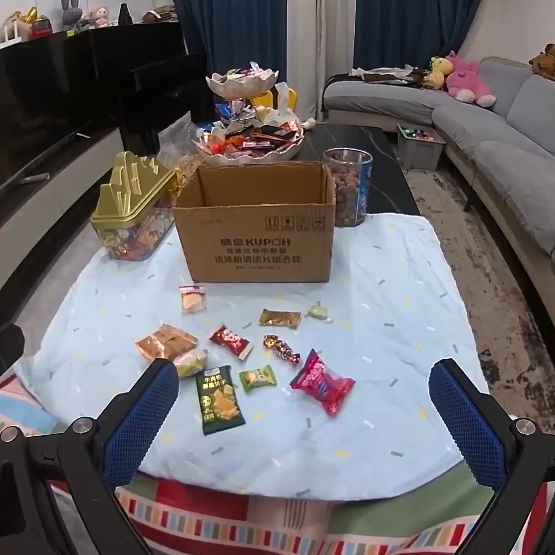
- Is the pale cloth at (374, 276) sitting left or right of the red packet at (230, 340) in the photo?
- right
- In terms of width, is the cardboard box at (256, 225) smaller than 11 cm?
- no
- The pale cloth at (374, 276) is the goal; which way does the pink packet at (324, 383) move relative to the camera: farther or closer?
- farther
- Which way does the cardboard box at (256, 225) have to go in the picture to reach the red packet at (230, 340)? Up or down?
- down
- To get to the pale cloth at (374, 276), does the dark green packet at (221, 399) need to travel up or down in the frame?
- up
